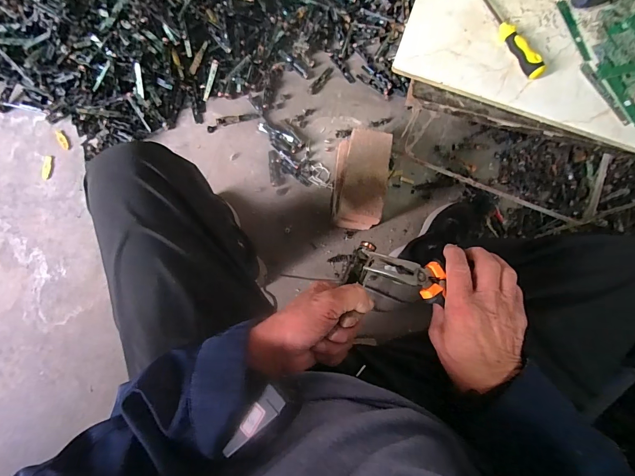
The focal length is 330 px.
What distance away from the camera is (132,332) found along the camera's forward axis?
13.43 inches

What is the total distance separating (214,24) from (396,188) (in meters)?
0.611

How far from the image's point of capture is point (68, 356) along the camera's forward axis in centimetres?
74.0

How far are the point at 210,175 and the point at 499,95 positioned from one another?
0.654 meters

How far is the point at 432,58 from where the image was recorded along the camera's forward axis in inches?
17.46

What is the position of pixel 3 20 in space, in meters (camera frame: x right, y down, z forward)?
(-0.760, -0.525, 0.815)

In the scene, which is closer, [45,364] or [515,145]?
[45,364]

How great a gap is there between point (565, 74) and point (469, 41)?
0.431 feet

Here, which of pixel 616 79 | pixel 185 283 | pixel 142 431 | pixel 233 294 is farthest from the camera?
pixel 616 79

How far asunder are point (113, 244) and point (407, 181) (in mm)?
700

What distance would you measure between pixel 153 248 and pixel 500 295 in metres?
0.345

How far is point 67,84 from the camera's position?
82.3 centimetres

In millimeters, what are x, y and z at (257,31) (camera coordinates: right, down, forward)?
(-157, -533, 877)

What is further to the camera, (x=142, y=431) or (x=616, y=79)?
(x=616, y=79)

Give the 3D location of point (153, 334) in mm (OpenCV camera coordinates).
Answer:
(-167, 98, 335)

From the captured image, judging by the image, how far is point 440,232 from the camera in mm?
744

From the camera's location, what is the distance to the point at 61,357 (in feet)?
2.431

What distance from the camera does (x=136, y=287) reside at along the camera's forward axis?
0.339 m

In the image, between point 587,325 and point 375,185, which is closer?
point 587,325

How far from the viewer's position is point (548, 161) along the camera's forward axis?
861mm

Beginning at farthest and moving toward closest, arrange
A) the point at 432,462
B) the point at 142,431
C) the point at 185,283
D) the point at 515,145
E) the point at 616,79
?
1. the point at 515,145
2. the point at 616,79
3. the point at 185,283
4. the point at 432,462
5. the point at 142,431

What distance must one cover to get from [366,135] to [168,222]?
568 millimetres

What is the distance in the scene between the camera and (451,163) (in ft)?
2.871
